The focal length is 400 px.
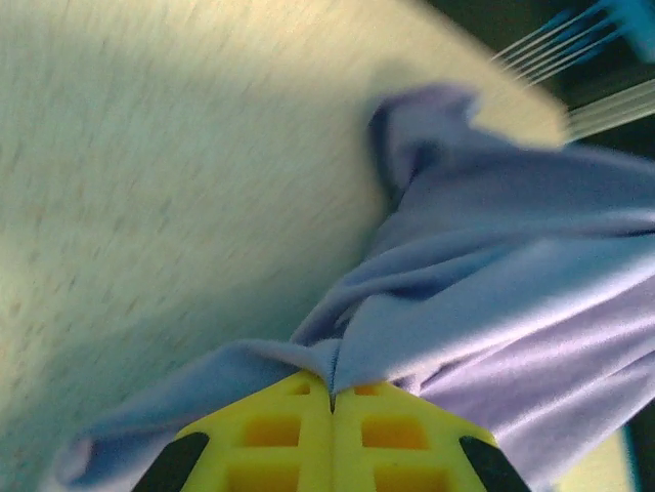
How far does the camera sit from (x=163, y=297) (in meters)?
0.211

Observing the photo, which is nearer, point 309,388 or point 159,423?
point 309,388

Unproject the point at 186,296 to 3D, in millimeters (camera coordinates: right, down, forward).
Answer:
(-77, 28, 219)

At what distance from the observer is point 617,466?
564 millimetres

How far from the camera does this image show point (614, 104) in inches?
25.64

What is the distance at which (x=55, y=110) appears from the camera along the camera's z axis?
0.194 meters

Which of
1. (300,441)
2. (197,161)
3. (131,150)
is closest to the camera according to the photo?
(300,441)

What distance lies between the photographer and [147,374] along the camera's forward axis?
0.199m

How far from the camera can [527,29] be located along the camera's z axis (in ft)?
1.591

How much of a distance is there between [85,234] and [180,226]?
4.8 cm

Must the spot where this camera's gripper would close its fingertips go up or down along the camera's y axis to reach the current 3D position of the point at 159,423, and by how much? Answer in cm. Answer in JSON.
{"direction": "down", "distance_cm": 4.4}

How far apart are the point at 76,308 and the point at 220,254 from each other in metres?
0.079

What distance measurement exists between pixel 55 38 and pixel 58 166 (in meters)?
0.068

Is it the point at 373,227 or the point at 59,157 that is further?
the point at 373,227

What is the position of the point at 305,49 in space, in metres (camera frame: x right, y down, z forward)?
(-0.017, -0.155, 0.314)

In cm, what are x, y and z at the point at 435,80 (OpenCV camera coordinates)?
(11.8, -18.0, 43.4)

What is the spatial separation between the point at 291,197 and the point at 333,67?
0.427 ft

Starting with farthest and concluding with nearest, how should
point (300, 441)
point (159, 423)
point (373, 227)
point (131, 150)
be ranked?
point (373, 227) → point (131, 150) → point (159, 423) → point (300, 441)

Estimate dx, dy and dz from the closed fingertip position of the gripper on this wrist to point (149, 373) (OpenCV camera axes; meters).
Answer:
(-0.091, 0.030, 0.107)

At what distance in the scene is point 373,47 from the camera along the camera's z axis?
0.372 metres

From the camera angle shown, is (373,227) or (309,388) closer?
(309,388)

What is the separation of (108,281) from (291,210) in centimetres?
12.3

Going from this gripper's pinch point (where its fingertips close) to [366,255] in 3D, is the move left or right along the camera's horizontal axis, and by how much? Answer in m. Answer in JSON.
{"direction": "right", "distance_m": 0.029}

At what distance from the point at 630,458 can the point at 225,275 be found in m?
0.714

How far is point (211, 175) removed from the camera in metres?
0.242

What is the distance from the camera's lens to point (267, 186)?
0.877ft

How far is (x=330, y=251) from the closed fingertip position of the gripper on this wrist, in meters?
0.201
